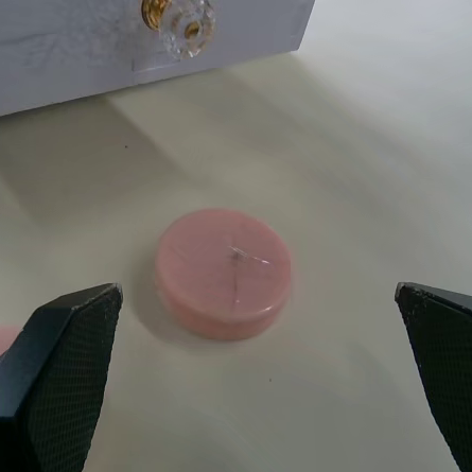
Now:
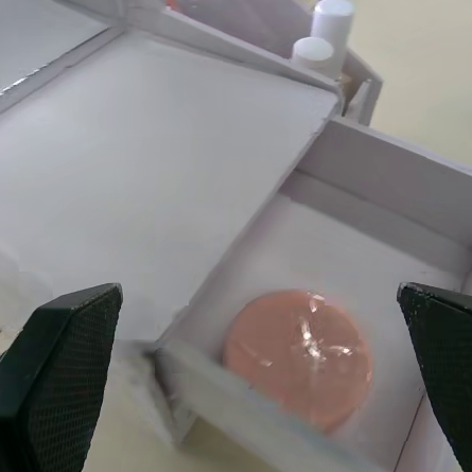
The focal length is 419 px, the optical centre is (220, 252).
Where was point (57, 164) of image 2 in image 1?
out of view
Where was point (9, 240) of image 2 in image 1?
out of view
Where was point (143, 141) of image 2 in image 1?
out of view
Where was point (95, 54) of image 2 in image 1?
out of view
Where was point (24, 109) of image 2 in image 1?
out of view
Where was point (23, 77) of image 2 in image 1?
out of view
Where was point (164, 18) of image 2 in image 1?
out of view
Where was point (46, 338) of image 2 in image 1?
on the gripper
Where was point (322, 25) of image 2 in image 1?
out of view
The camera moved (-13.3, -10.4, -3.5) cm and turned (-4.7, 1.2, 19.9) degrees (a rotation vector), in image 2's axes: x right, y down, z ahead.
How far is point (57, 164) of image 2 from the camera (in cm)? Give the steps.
Same point in image 1: out of view, so can't triangulate
Depth by eye ~ 16.9 cm
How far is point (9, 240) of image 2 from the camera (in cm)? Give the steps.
Same point in image 1: out of view, so can't triangulate
Depth by eye ~ 14.6 cm
